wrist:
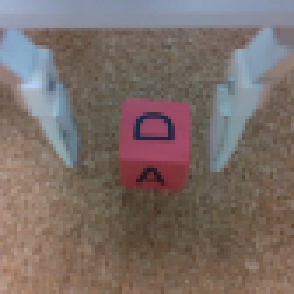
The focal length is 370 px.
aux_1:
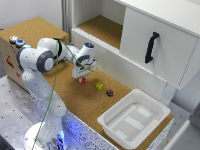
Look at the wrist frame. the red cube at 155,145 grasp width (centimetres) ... 3.4
